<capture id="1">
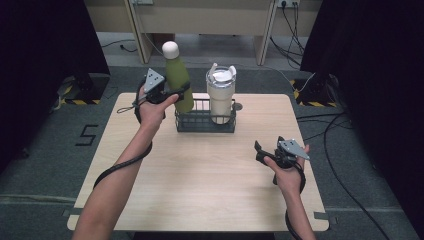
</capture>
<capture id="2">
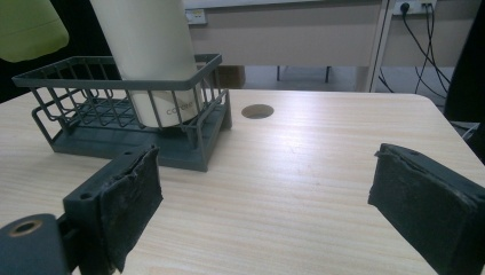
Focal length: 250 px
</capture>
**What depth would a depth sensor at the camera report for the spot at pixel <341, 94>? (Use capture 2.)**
The spot at pixel <341, 94> sits about 41.9 cm away.

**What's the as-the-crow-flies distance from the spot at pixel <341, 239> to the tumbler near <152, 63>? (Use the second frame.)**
I get 22.3 cm.

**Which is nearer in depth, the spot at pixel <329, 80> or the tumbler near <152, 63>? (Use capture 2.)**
I'd say the tumbler near <152, 63>.

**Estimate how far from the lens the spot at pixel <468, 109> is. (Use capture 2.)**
About 110.9 cm from the camera.

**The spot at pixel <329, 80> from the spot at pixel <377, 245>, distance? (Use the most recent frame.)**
approx 212.1 cm

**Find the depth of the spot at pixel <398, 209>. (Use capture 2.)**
The depth is 8.2 cm.

